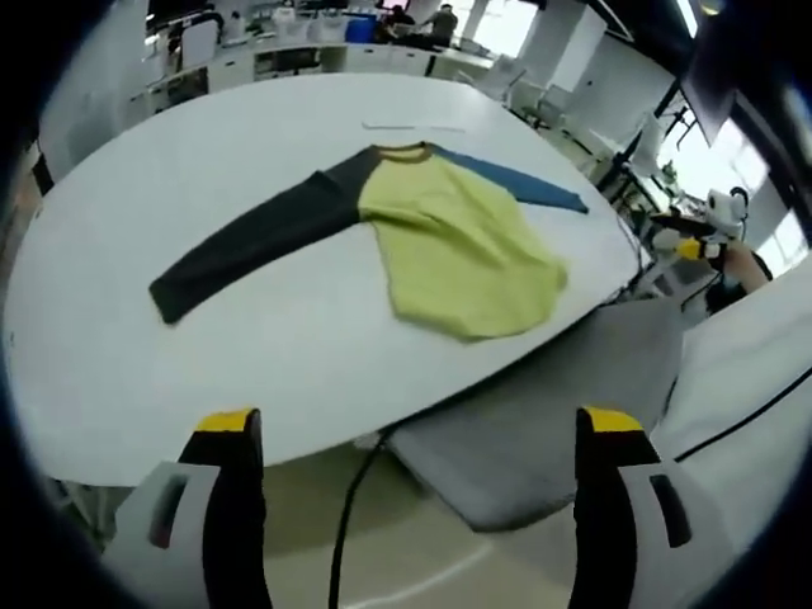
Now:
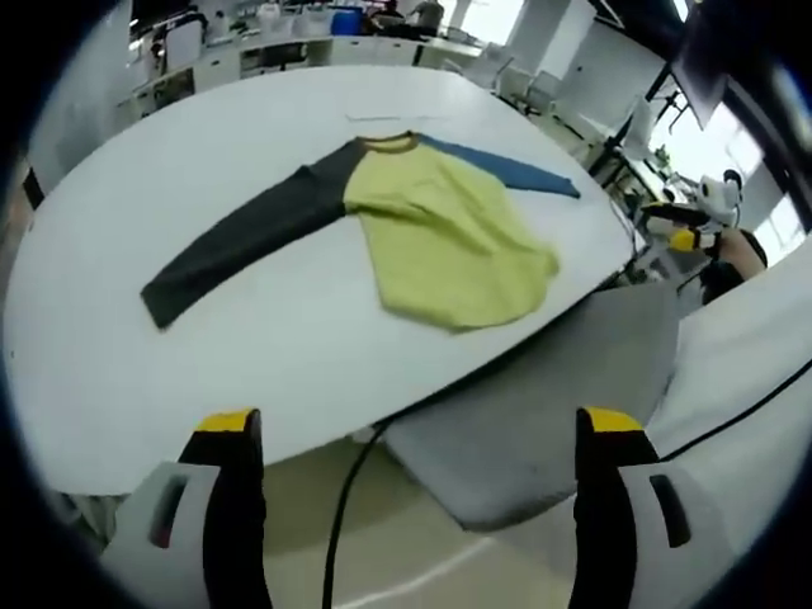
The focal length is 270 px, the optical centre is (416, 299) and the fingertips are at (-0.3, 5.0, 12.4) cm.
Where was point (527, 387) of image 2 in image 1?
[534, 397]
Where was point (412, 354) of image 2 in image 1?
[422, 362]
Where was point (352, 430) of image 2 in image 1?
[356, 436]
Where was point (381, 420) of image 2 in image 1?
[386, 426]
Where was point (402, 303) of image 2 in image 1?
[414, 312]
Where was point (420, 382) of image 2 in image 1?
[428, 389]
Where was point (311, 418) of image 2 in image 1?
[315, 422]
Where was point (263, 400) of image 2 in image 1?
[265, 402]
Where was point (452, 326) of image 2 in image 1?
[463, 336]
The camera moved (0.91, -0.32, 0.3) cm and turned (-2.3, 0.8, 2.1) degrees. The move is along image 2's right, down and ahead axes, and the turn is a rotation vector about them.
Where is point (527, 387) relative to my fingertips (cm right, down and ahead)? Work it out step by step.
In image 1: (534, 397)
Lens distortion: too large to triangulate
Depth ≈ 30.2 cm
Right of the camera ≈ 13.7 cm
Down from the camera ≈ 11.0 cm
Offset = (right, down, depth) - fingertips = (13.7, 11.0, 30.2) - (-0.3, 5.0, 12.4) = (14.0, 6.0, 17.8) cm
Would closing now pinch that exact spot? no
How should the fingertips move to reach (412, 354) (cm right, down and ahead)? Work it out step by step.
In image 1: (422, 362)
Lens distortion: small
Without the rotation = (422, 362) rotated by (2.3, -0.8, -2.1) degrees = (420, 350)
Shift in x = 420 - 412 = 8 px, too small to triangulate
Depth ≈ 28.7 cm
Right of the camera ≈ -0.4 cm
Down from the camera ≈ 6.0 cm
Offset = (right, down, depth) - fingertips = (-0.4, 6.0, 28.7) - (-0.3, 5.0, 12.4) = (-0.1, 1.0, 16.3) cm
Would closing now pinch that exact spot? no
